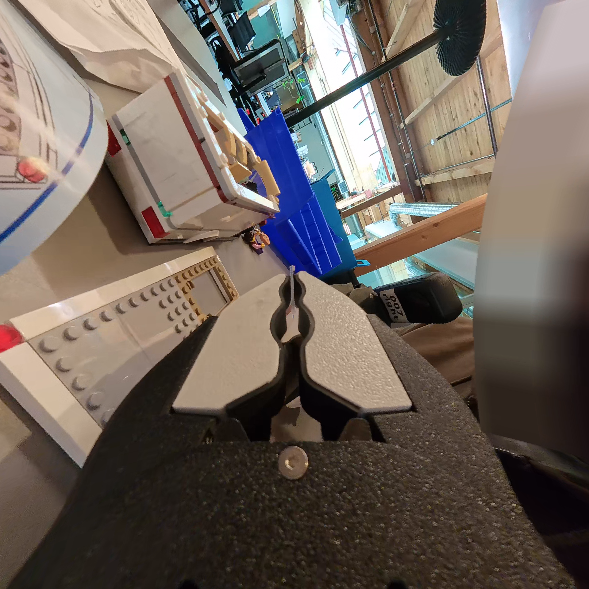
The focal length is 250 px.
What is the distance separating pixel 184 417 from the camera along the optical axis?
2.44 inches

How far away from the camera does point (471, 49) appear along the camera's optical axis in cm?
118.7

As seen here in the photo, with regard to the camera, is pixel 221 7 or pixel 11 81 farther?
pixel 221 7

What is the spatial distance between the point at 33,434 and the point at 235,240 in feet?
0.79

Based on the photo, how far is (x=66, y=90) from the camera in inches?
3.60

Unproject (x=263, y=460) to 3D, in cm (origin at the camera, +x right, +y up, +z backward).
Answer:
(-0.6, -3.3, -5.0)

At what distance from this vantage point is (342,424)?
0.07m

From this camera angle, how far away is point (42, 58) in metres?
0.09

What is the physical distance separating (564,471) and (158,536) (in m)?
0.27

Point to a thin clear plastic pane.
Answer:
[292,296]

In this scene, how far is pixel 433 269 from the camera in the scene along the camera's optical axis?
4793 mm

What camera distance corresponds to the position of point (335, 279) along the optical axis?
3.721ft

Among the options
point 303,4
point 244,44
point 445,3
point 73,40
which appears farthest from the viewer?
point 303,4

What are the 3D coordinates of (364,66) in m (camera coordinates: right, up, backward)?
(1.299, 4.210, -4.561)

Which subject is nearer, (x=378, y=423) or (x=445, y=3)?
(x=378, y=423)

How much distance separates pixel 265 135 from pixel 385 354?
54.1cm

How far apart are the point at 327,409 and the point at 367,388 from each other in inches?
0.49

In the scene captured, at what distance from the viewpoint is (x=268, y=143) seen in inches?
18.83
